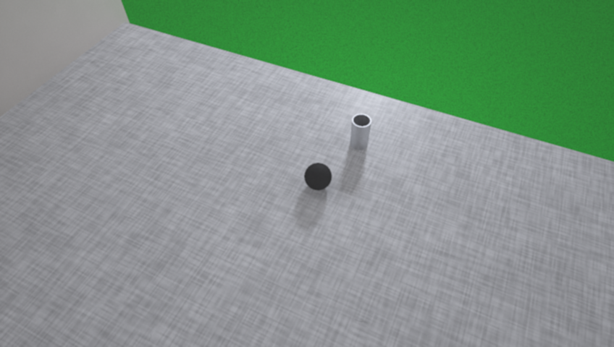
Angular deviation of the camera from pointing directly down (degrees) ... 39
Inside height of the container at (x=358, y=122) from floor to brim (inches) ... 2.0
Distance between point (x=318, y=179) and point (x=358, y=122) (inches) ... 5.4
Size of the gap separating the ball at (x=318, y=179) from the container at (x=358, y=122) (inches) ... 3.0
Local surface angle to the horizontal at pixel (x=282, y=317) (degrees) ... 0
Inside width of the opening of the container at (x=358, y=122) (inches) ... 1.1
